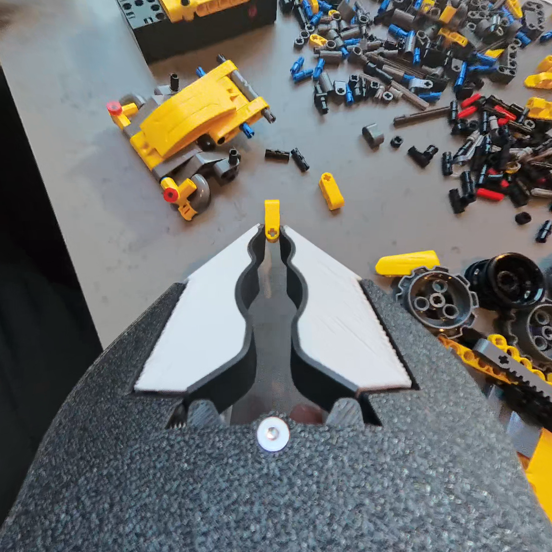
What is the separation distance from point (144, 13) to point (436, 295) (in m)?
0.249

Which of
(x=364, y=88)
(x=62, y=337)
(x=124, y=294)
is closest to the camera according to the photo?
(x=124, y=294)

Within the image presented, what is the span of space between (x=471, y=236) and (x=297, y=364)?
0.533 ft

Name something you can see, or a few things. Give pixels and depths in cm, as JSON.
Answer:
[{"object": "yellow curved sub-assembly", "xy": [192, 127], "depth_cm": 14.7}, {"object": "grey table", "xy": [63, 76], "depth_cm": 18.1}]

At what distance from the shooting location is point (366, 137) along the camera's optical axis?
18.3 cm

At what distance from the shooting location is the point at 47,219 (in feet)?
1.036

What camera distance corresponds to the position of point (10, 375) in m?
0.227

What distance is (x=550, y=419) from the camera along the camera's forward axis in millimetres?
135

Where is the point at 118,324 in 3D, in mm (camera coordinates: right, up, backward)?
(-87, -26, -153)

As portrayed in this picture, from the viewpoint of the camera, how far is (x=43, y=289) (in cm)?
27.4

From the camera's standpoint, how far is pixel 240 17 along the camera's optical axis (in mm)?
185

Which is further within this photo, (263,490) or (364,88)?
(364,88)

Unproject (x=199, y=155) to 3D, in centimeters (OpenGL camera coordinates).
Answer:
(-4.4, 7.0, -15.4)

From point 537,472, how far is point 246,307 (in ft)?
0.521

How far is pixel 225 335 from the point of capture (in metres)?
0.078

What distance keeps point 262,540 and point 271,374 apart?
111 mm

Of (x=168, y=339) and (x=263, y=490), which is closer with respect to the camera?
(x=263, y=490)

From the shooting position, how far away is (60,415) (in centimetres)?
6.1
